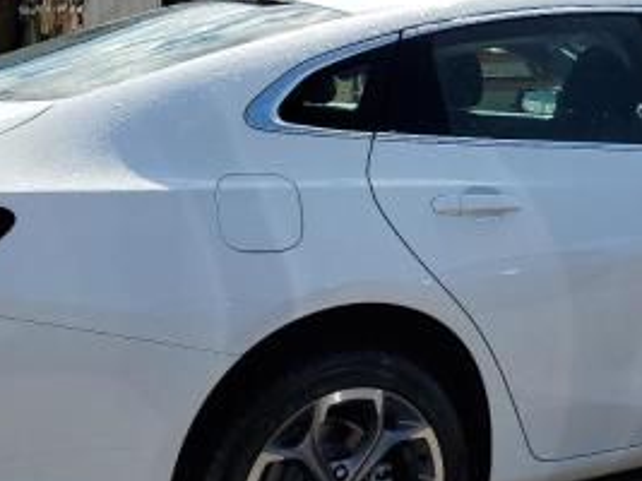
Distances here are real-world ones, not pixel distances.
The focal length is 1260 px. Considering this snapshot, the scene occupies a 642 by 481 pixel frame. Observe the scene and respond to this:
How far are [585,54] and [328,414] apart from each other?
125 cm

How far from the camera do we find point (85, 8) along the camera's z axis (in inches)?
577

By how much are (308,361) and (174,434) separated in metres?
0.33

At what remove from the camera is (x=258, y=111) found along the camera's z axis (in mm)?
2827

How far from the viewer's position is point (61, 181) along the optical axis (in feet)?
8.55

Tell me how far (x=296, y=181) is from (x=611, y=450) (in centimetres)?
117

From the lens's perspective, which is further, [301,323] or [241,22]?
[241,22]

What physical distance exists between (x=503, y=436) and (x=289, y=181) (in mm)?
860

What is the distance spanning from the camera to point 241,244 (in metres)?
2.67

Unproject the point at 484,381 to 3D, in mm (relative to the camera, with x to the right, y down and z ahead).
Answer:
(391, 336, 3000)

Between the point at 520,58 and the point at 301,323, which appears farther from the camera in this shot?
the point at 520,58

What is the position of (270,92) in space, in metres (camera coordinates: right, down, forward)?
(-0.11, -0.34, 2.86)

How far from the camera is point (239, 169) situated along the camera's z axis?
273 cm

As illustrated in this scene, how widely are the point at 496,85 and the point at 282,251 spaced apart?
868mm

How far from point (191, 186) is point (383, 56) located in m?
0.65

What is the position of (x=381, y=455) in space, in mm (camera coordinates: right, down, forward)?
(141, 498, 2933)

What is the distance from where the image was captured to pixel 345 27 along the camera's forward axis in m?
3.05

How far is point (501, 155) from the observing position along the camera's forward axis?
3.06m

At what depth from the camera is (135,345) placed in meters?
2.58

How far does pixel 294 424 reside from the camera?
281cm
